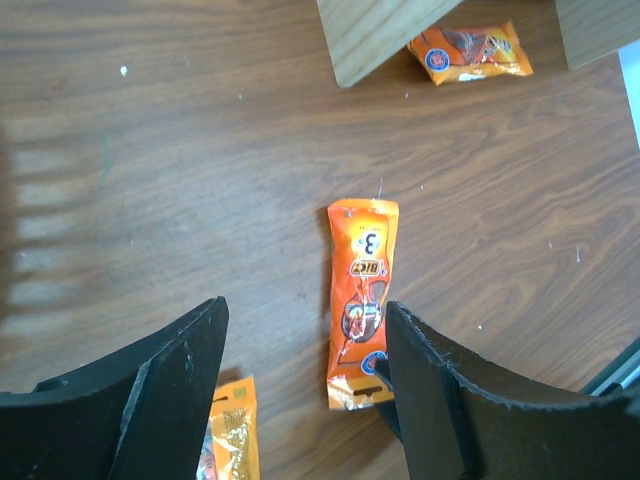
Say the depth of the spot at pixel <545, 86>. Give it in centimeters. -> 51.8cm
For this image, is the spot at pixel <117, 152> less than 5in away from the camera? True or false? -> False
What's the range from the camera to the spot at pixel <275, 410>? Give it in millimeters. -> 330mm
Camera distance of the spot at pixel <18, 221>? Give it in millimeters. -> 256mm
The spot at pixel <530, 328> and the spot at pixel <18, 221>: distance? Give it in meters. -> 0.528m
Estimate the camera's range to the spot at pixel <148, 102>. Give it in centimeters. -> 29.5cm
